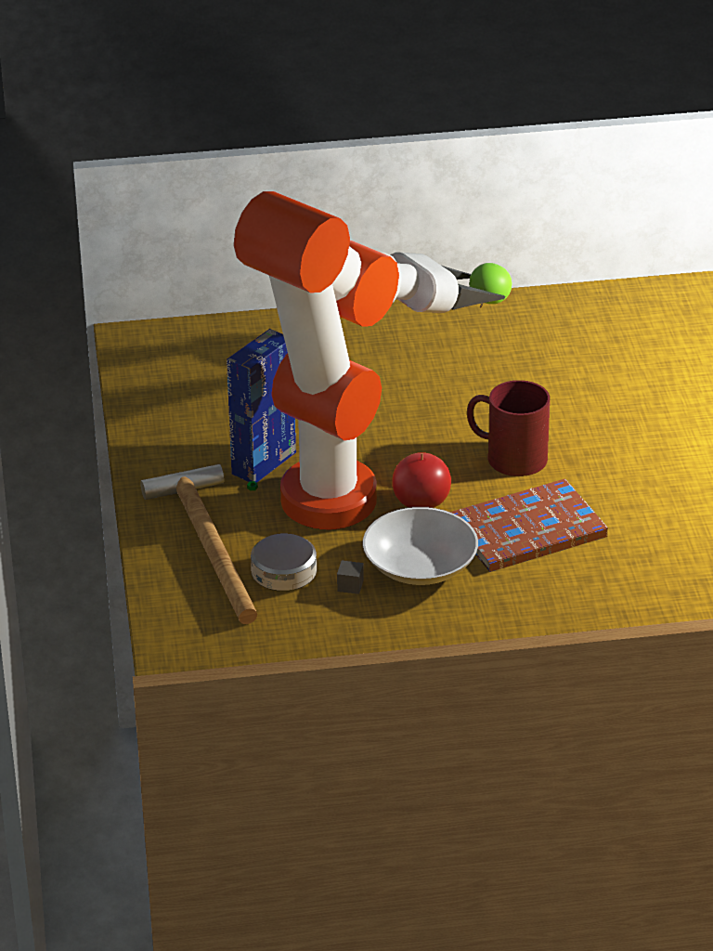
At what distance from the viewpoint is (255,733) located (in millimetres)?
3234

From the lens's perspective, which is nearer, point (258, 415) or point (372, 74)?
point (258, 415)

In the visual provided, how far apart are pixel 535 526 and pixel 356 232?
0.629m

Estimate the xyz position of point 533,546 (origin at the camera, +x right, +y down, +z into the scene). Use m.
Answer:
(0.232, 0.093, 3.641)

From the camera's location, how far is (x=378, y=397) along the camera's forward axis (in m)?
3.646

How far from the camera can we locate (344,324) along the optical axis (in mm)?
4096

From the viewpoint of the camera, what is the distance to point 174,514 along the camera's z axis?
3.731m

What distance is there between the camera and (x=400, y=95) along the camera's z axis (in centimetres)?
629.3

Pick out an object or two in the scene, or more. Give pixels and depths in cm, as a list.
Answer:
- can (283, 562): 358.8 cm
- box (256, 410): 371.7 cm

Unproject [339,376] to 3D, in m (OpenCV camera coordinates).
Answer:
(-0.022, -0.128, 3.580)

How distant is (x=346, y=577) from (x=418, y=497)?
0.586 ft

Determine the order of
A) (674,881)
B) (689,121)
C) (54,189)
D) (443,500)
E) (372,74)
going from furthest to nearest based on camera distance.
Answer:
(372,74), (54,189), (689,121), (443,500), (674,881)

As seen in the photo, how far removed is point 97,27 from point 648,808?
11.904 ft

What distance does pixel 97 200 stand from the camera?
13.063ft

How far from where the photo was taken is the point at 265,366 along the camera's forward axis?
145.53 inches

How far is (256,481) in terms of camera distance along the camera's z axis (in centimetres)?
378.3

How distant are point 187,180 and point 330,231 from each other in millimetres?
625

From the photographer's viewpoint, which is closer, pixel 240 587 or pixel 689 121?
pixel 240 587
